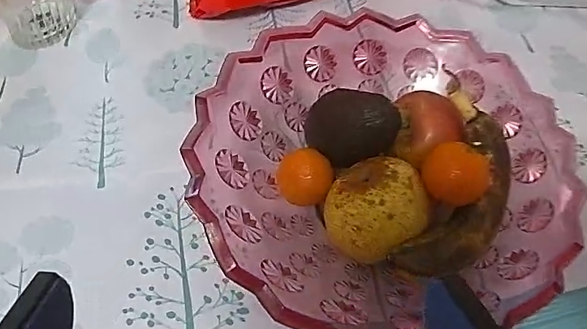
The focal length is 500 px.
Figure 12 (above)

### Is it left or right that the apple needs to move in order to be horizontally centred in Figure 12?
Left.

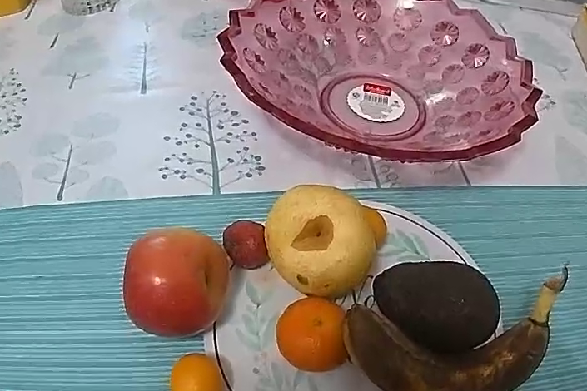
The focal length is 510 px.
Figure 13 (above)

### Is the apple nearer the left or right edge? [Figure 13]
Left.

